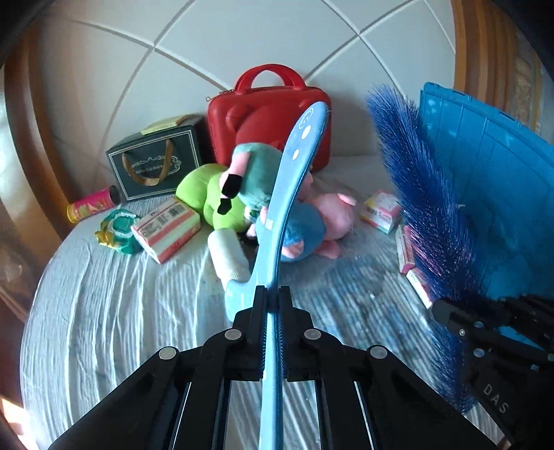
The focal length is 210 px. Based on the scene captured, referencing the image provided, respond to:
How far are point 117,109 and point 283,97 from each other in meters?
0.50

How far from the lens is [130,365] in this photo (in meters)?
0.22

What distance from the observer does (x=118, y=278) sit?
0.34 m

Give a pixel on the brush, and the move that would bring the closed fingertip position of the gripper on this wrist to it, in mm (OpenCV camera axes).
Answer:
[416, 194], offset (110, -67, 4)

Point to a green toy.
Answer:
(118, 232)

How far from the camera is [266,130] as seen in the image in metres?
0.43

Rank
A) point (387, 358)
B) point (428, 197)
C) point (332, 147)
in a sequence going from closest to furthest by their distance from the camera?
point (387, 358)
point (428, 197)
point (332, 147)

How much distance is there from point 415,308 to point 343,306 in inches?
4.86

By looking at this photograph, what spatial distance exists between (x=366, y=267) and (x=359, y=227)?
103mm

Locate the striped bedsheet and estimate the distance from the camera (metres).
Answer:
[121,312], 0.287 metres

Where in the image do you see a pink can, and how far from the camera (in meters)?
[92,204], 0.484 meters

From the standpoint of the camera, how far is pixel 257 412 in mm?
188

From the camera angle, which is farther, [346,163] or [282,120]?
[346,163]

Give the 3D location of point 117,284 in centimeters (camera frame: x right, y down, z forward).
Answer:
(-30.3, 9.4, 32.9)

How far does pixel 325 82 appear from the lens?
0.51 m

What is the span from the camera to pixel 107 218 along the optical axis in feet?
1.34

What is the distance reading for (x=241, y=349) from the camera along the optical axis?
7.2 cm

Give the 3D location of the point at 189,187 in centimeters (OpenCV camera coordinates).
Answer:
(-16.8, -9.8, 39.8)

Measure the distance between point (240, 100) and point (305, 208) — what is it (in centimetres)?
28.3

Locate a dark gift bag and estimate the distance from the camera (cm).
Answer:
(156,163), 47.3 cm

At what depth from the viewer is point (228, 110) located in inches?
15.48

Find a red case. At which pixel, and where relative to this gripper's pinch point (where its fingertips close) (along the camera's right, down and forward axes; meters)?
(270,121), offset (-0.006, -0.284, 0.287)

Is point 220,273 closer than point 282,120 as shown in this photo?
Yes
